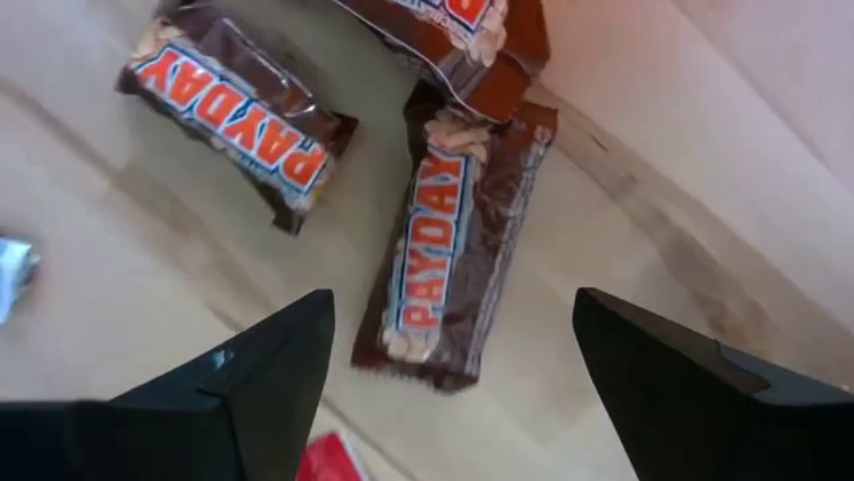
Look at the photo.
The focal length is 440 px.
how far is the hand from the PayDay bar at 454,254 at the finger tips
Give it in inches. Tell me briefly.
Measured at the fingertips, my distance to the PayDay bar at 454,254 is 0.9in.
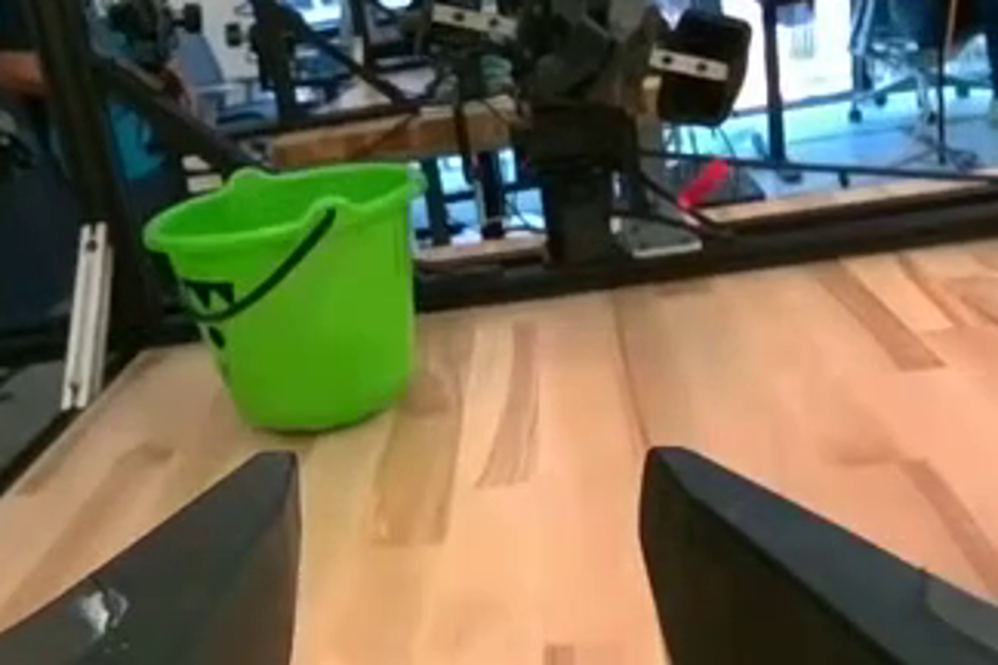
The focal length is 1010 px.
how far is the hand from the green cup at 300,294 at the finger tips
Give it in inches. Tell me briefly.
Measured at the fingertips, my distance to the green cup at 300,294 is 17.2in.
